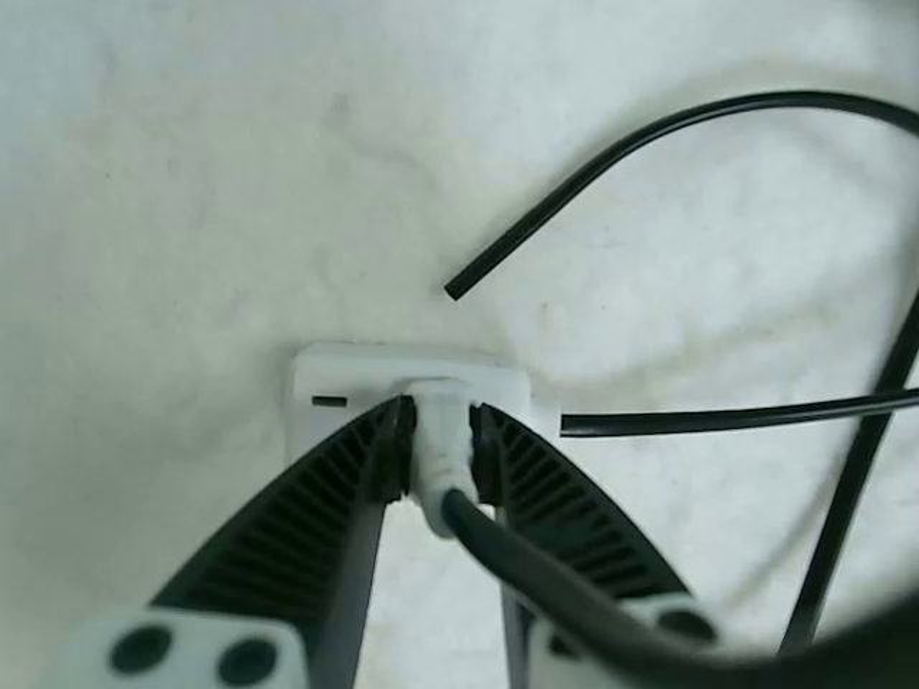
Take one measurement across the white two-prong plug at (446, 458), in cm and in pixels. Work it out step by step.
Actual span ~ 1.2 cm
Edges: (410, 461), (471, 457)
Apparent span = sqrt((471 - 410)**2 + (461 - 457)**2) = 61 px
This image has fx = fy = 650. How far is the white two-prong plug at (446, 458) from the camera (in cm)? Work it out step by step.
Distance from the camera = focal length * actual span / apparent span = 650 * 1.2 / 61 = 12.8 cm
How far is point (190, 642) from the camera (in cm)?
7.3
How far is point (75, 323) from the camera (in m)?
0.155
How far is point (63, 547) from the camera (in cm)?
17.4
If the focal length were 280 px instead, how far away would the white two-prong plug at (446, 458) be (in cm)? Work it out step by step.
Distance from the camera = focal length * actual span / apparent span = 280 * 1.2 / 61 = 5.5 cm
